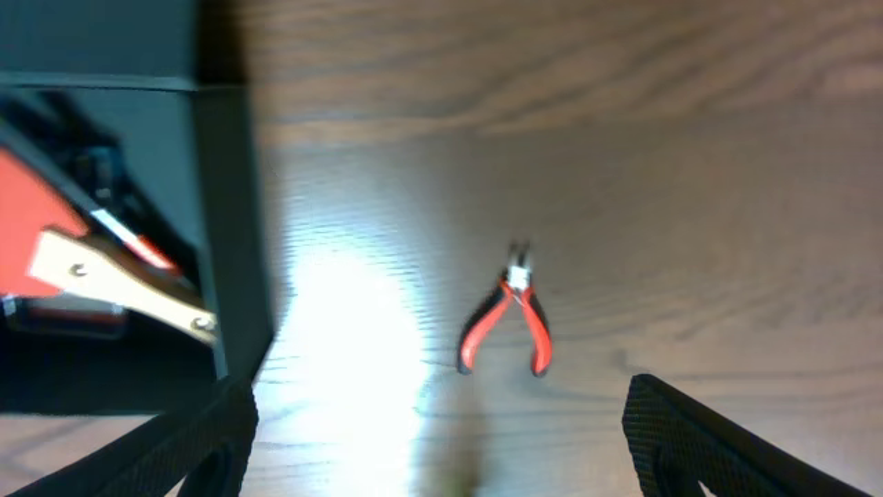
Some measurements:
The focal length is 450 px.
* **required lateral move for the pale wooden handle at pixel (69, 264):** left
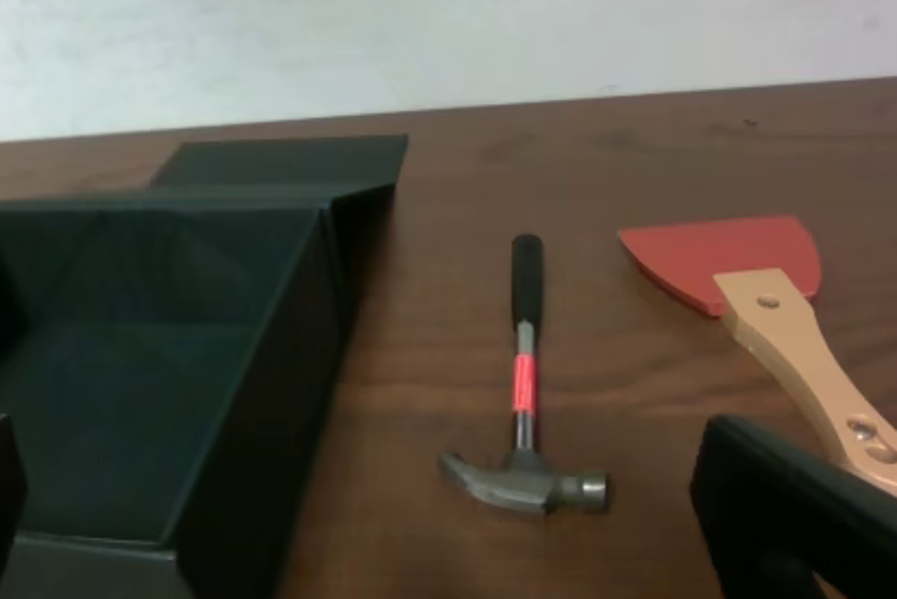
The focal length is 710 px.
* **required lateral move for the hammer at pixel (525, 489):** right
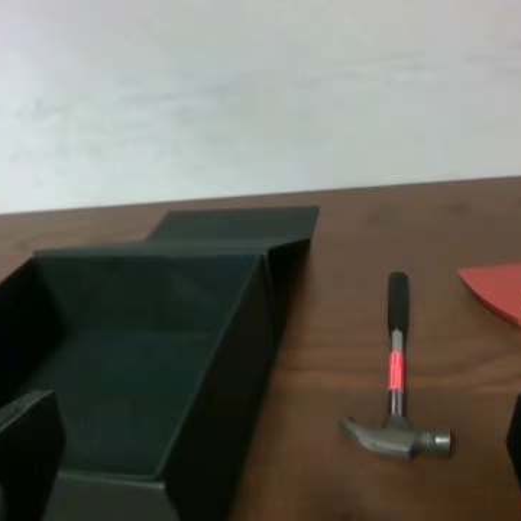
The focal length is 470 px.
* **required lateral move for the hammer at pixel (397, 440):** right
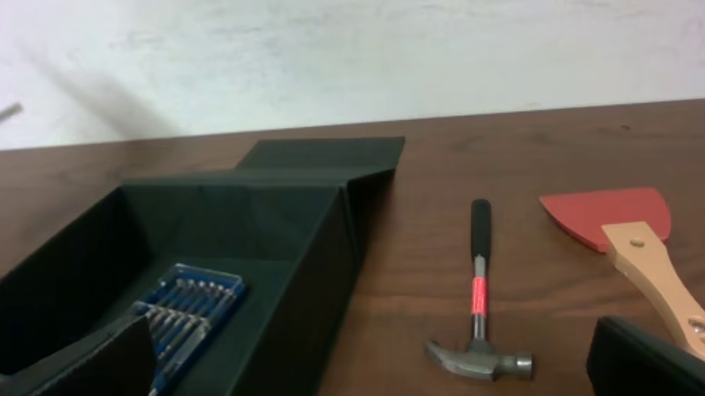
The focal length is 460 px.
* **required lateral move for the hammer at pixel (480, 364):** right
